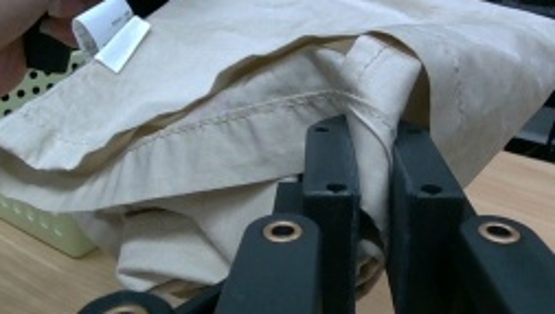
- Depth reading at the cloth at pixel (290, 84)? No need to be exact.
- 0.12m.
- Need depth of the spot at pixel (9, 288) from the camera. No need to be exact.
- 0.31m.
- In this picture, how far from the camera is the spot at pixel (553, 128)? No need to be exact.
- 1.15m.
